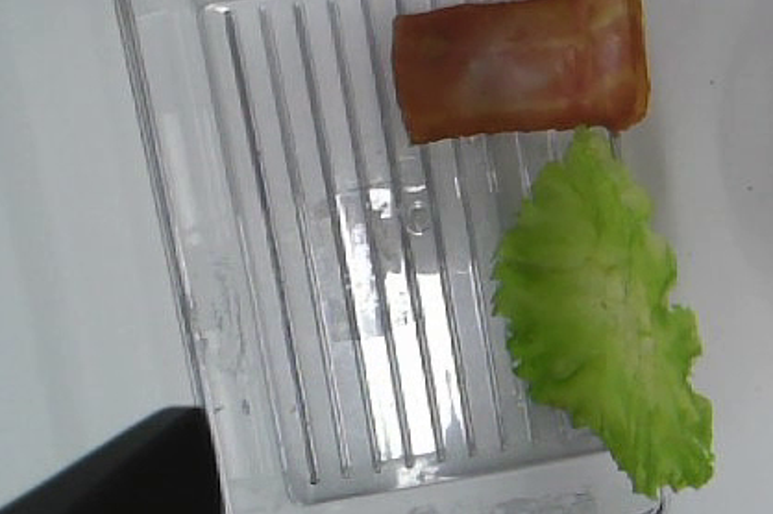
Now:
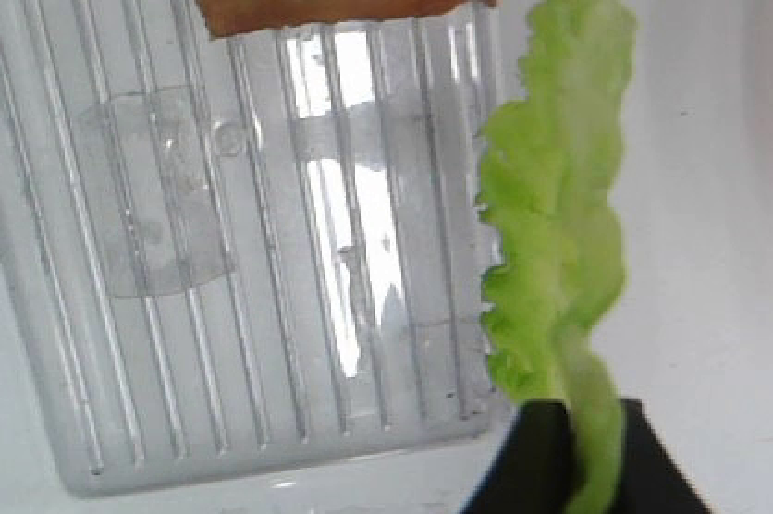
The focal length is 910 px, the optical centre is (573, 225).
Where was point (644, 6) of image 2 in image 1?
[716, 111]
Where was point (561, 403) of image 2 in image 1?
moved
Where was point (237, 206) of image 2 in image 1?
[423, 270]
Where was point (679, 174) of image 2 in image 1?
[750, 235]
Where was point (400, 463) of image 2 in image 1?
[542, 473]
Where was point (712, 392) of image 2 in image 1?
out of view
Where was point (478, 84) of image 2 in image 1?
hidden
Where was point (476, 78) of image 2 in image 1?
hidden
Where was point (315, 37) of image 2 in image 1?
[481, 145]
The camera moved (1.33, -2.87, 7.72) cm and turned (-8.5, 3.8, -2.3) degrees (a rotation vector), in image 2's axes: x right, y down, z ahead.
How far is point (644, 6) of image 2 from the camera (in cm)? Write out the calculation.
Same point in image 1: (716, 111)
Lens distortion: small
Without the rotation = (716, 111) rotated by (8.5, -3.8, 2.3) degrees = (665, -23)
Parallax in y = -23 - 6 = -29 px
Pixels from centre = -23 - 225 = -248 px
Depth = (focal length * move down - pixels from centre * move ahead) / parallax = (910 * (-2.87) - (-248) * 7.72) / (-29) = (-2611.7 - (-1914.56)) / (-29) = -697.14 / (-29) = 24.0 cm
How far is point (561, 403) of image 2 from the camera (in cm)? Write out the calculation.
Same point in image 1: it moved, so can't triangulate
Estimated depth ≈ 11.6 cm
